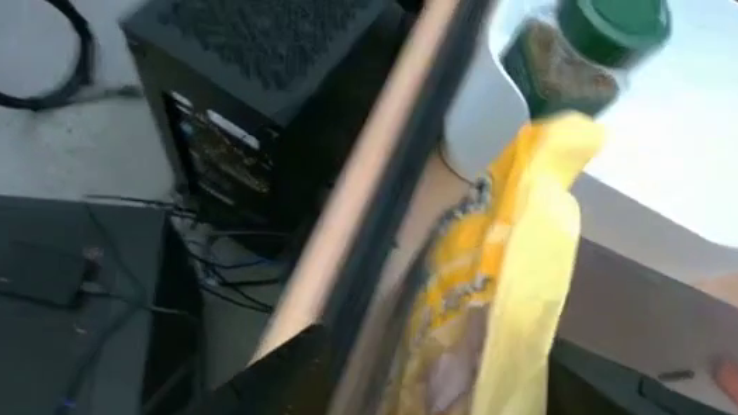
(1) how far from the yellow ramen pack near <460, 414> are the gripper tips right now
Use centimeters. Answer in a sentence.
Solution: The yellow ramen pack near <460, 414> lies roughly 2.7 centimeters from the fingertips.
